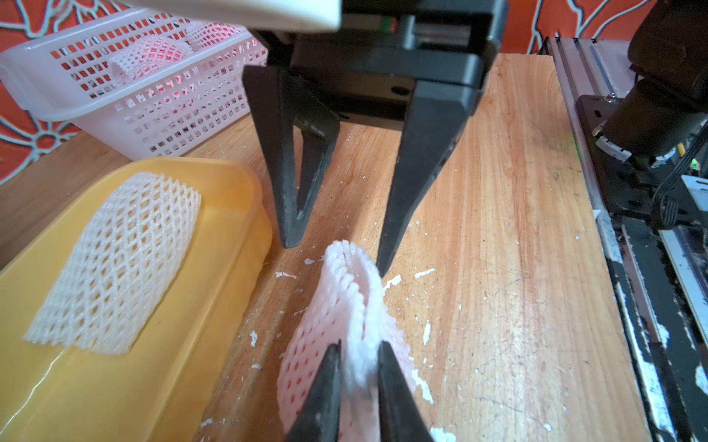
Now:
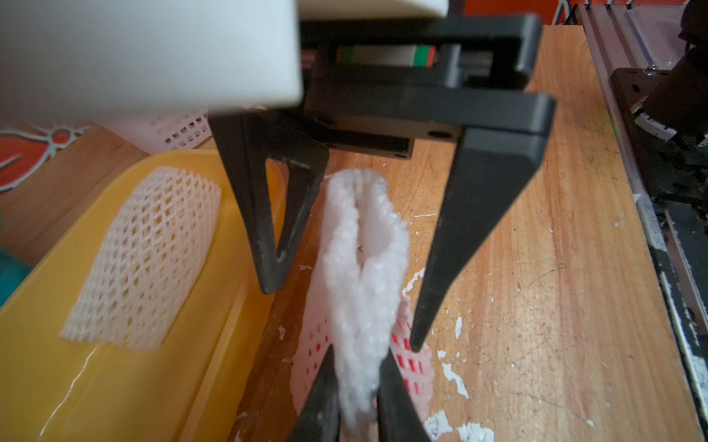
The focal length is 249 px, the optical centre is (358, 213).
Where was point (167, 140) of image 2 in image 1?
[152, 148]
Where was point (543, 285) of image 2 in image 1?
[508, 294]
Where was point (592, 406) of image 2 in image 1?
[550, 410]
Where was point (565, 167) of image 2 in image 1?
[533, 182]
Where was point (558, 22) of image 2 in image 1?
[531, 52]
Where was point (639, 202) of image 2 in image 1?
[598, 218]
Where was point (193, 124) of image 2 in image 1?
[179, 133]
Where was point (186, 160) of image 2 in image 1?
[168, 167]
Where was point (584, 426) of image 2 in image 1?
[541, 430]
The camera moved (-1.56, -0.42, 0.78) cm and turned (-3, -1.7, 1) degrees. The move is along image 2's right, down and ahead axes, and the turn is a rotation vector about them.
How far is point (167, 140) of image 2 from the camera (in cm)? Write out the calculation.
In image 1: (152, 148)
Lens distortion: small
With the camera's turn undone = (152, 148) rotated by (3, 1.7, -1) degrees = (160, 139)
Shift in x = 160 − 167 = -7 px, too small to triangulate
Depth by eye ≈ 28.6 cm
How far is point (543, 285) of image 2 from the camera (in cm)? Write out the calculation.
In image 1: (508, 294)
Lens distortion: small
With the camera's turn undone = (508, 294) rotated by (3, 1.7, -1) degrees = (517, 278)
Shift in x = 517 − 543 = -26 px
Pixels from centre = 517 − 358 = 159 px
Depth = (focal length × move right − pixels from centre × move ahead) ÷ shift = (249 × (-1.56) − 159 × 0.78) ÷ (-26) = (-388.44 − 124.02) ÷ (-26) = -512.46 ÷ (-26) = 19.7 cm
